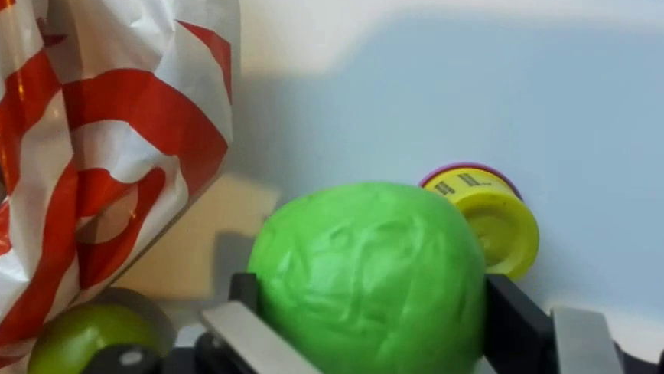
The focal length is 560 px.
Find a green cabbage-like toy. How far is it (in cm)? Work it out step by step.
Pixel: (367, 258)
Endpoints: (290, 202), (474, 366)
Apparent size = √((474 - 290)² + (366 - 202)²) = 246 px
Actual size ≈ 6.9 cm
Depth = focal length · actual size / apparent size = 560 · 6.9 / 246 = 15.7 cm
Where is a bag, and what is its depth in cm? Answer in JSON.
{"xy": [105, 23], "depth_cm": 23.2}
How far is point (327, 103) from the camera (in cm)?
26.4
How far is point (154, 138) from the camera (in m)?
0.219
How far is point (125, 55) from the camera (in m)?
0.234
